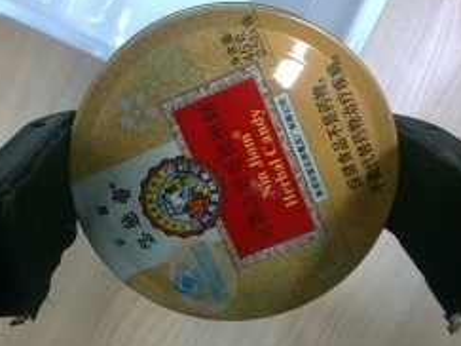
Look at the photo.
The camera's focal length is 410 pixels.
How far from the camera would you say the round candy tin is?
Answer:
approximately 8.3 centimetres
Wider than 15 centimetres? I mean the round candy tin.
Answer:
no
